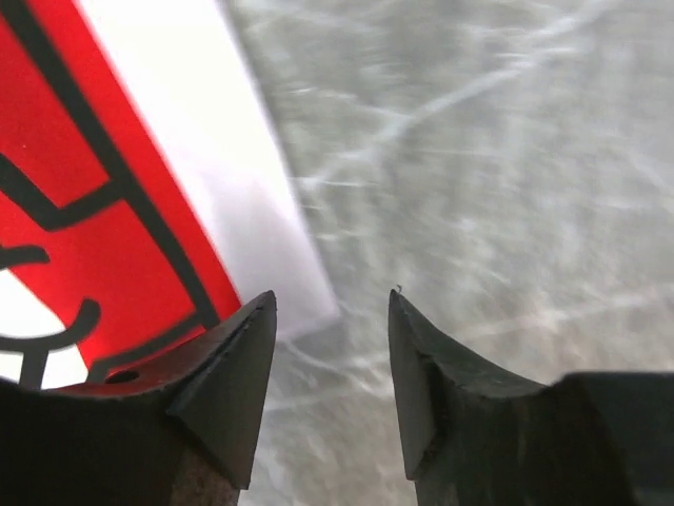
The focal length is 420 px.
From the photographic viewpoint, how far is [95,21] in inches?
4.89

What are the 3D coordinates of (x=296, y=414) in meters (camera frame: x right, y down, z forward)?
(-0.027, 0.090, 0.228)

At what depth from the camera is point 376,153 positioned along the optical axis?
177mm

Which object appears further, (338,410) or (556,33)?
(338,410)

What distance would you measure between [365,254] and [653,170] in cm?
18.7

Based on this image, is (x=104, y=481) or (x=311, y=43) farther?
(x=311, y=43)

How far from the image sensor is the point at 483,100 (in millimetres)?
184

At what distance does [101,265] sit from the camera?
0.457 ft

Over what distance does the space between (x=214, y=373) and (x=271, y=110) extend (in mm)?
105

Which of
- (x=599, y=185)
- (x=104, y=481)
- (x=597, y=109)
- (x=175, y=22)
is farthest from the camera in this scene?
(x=599, y=185)

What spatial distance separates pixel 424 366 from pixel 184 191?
0.114 metres

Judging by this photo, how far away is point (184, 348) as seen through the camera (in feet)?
0.307

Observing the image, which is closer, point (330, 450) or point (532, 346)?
point (330, 450)

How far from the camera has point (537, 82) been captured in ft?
0.622

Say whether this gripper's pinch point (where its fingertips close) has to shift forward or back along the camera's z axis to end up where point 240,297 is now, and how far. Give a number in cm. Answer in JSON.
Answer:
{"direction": "forward", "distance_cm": 3.2}

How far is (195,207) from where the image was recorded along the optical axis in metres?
0.159

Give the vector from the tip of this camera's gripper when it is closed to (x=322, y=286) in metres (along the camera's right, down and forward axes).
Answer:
(-0.005, -0.002, 0.047)

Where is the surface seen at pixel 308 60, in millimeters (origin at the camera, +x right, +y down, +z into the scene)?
(-14, -69, 151)

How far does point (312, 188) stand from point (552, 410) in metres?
0.146

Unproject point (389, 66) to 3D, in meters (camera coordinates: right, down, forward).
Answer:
(0.017, -0.072, 0.162)

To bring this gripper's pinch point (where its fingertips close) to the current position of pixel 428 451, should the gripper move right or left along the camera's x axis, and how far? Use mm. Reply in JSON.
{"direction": "right", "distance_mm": 21}

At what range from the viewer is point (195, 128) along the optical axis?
0.483 feet

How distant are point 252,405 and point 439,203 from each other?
0.130 metres

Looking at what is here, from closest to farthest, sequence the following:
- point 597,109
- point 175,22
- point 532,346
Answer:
point 175,22
point 597,109
point 532,346

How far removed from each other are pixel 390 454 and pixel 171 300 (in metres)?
0.194

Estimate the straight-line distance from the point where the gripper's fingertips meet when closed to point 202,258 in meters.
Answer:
0.052

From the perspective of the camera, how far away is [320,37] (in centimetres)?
14.9
